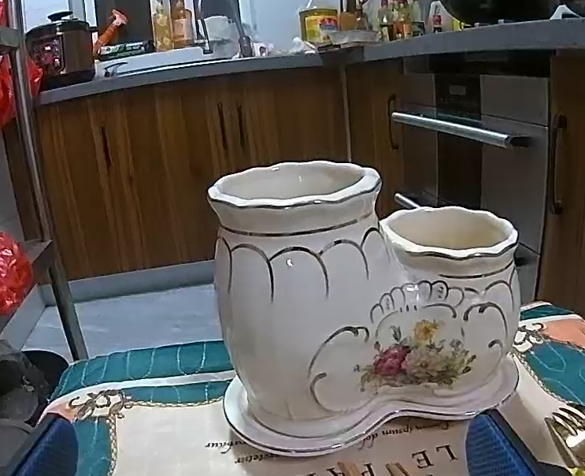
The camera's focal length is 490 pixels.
**Question:** Which is farther out, the point at 532,358 or the point at 268,16?
a. the point at 532,358 b. the point at 268,16
**Answer:** b.

**Question:** Which is farther out, the point at 486,9 or the point at 146,342?
a. the point at 146,342 b. the point at 486,9
**Answer:** a.

**Question:** Which is farther out, the point at 424,217 or the point at 457,60?
a. the point at 457,60 b. the point at 424,217
**Answer:** a.

**Question:** the point at 300,239 further than 50cm from cam
a. Yes b. No
**Answer:** b.

**Question:** Measure how far the point at 300,239 and the point at 424,217 are from each other.
a. 5.5cm b. 11.7cm
**Answer:** b.

